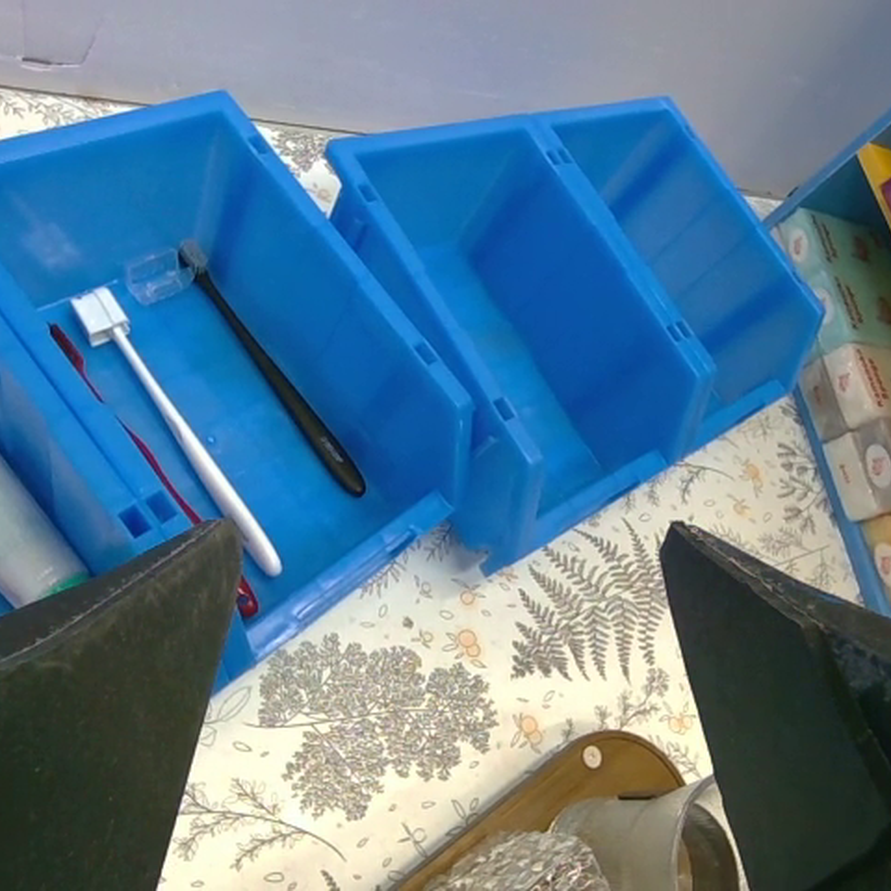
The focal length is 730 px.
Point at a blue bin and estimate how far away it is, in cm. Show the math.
Location: (51, 212)
Edge pixels: (80, 124), (374, 573)
Size in pixels = sqrt((374 - 80)^2 + (573 - 124)^2) = 537 px
Real size: about 24.7 cm
Distance = focal length * real size / size in pixels = 730 * 24.7 / 537 = 33.6 cm
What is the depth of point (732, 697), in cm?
11.3
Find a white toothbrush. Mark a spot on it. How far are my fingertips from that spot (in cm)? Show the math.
Where the fingertips would meet: pixel (452, 540), depth: about 14.9 cm
White toothbrush: pixel (104, 320), depth: about 38.7 cm
Forward = object depth - fingertip depth = 38.7 - 14.9 = 23.8 cm
Right of the fingertips: about -18.8 cm
Down from the fingertips: about -8.9 cm
Distance = sqrt(forward^2 + right^2 + down^2) = sqrt(23.8^2 + (-18.8)^2 + (-8.9)^2) = 31.6 cm
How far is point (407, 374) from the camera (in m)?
0.36
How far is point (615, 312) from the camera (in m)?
0.45
